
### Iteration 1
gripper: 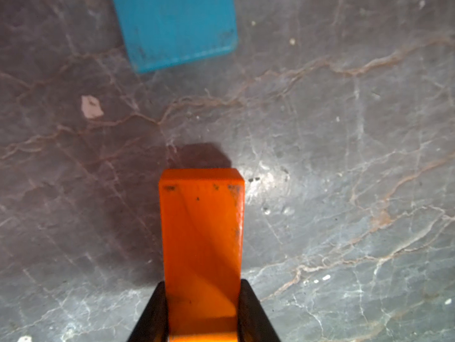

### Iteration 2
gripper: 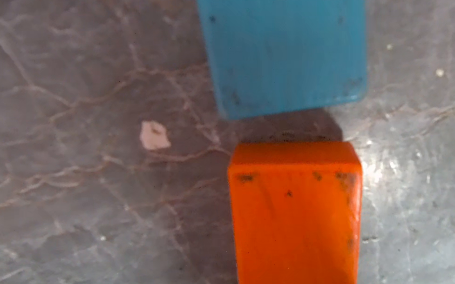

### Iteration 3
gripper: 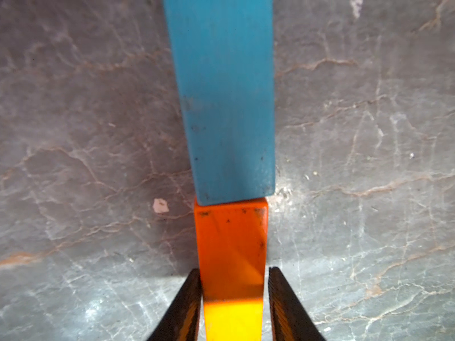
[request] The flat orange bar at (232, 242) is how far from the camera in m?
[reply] 0.08 m
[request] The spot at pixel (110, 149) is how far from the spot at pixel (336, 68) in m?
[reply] 0.09 m
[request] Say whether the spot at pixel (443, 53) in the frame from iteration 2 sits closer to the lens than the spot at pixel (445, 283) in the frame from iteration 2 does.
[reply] yes
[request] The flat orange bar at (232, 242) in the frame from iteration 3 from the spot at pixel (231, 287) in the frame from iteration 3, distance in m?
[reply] 0.02 m
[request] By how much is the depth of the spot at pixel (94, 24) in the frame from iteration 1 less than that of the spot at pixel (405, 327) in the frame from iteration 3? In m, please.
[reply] 0.08 m
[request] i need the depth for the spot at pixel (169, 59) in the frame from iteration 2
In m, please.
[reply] 0.07 m
